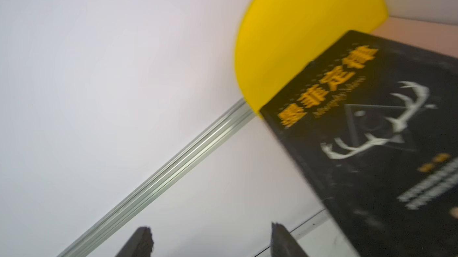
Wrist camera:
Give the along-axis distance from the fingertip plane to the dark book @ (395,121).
9.6 cm.
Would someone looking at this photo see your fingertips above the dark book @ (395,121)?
No.
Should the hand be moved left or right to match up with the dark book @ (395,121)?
Right, judging by the image.
